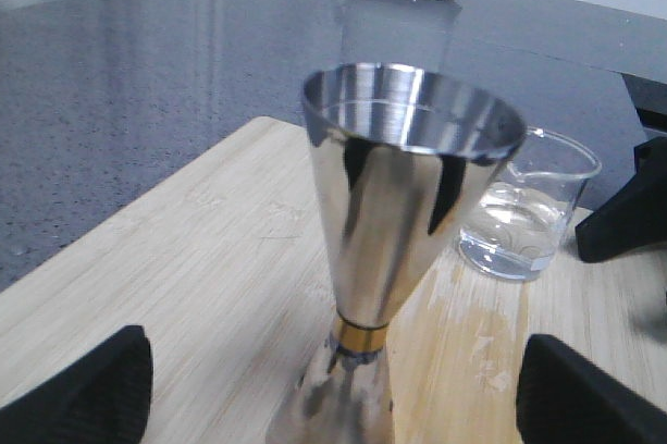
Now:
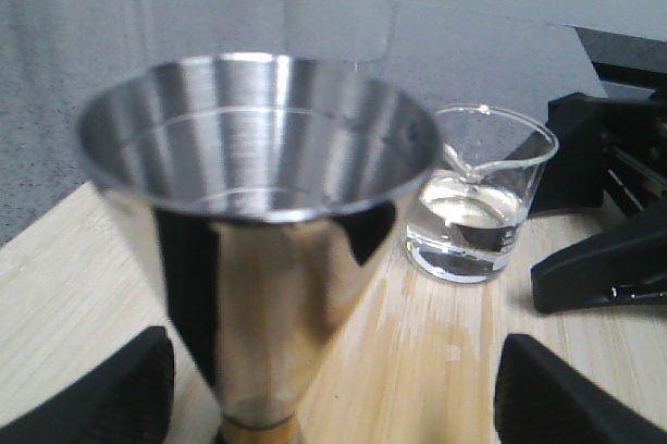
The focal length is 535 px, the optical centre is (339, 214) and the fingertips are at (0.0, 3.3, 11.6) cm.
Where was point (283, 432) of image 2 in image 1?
[378, 338]
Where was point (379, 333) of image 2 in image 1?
[430, 310]
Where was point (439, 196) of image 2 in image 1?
[492, 202]
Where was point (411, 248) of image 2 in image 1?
[462, 247]
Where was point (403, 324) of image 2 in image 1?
[450, 306]
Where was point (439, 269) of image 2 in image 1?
[484, 265]
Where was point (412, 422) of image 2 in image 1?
[456, 381]
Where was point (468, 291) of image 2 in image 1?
[508, 286]
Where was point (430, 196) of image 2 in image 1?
[485, 201]
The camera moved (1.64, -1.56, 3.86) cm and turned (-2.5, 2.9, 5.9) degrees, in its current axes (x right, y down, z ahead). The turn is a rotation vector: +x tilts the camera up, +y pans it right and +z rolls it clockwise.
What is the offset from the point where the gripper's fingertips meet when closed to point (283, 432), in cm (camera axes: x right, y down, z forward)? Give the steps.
In image 1: (378, 338)
Lens distortion: small
Corrected for the turn = (378, 338) rotated by (2.5, -2.9, -5.9) degrees = (362, 310)
Shift in y = 310 - 432 = -122 px
Pixels from centre = 310 - 214 = 96 px
Depth = (focal length × move down - pixels from centre × move ahead) / shift = (535 × (-1.56) - 96 × 3.86) / (-122) = (-834.6 - 370.56) / (-122) = -1205.16 / (-122) = 9.9 cm
Right of the camera = (x - centre x) × depth / focal length = (283 - 339) × 9.9 / 535 = -1.0 cm
Down from the camera = (y - centre y) × depth / focal length = (432 - 214) × 9.9 / 535 = 4.0 cm
Offset = (right, down, depth) - fingertips = (-1.0, 4.0, 9.9) - (0.0, 3.3, 11.6) = (-1.0, 0.7, -1.7) cm
Would the fingertips close on that exact spot? yes
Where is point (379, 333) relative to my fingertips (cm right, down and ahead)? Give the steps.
In image 1: (430, 310)
Lens distortion: small
Corrected for the turn = (430, 310) rotated by (2.5, -2.9, -5.9) degrees = (410, 277)
Shift in y = 277 - 333 = -56 px
Pixels from centre = 277 - 214 = 63 px
Depth = (focal length × move down - pixels from centre × move ahead) / shift = (535 × (-1.56) - 63 × 3.86) / (-56) = (-834.6 - 243.18) / (-56) = -1077.78 / (-56) = 19.2 cm
Right of the camera = (x - centre x) × depth / focal length = (379 - 339) × 19.2 / 535 = 1.4 cm
Down from the camera = (y - centre y) × depth / focal length = (333 - 214) × 19.2 / 535 = 4.3 cm
Offset = (right, down, depth) - fingertips = (1.4, 4.3, 19.2) - (0.0, 3.3, 11.6) = (1.4, 1.0, 7.6) cm
Would the fingertips close on that exact spot? no
